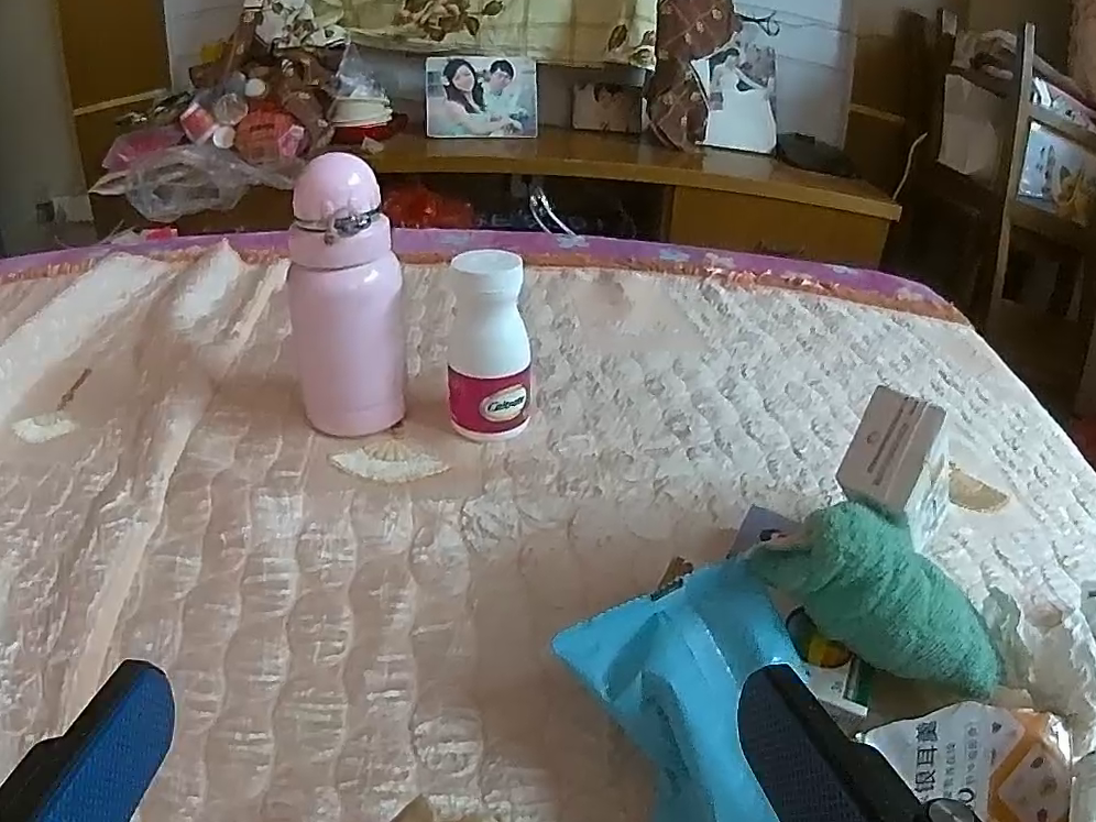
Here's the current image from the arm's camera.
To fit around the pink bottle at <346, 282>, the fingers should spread 6.2 cm.
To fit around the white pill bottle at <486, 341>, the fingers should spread 4.5 cm.
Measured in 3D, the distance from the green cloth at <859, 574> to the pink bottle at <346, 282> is 28.1 cm.
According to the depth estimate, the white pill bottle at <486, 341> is 36.3 cm from the camera.
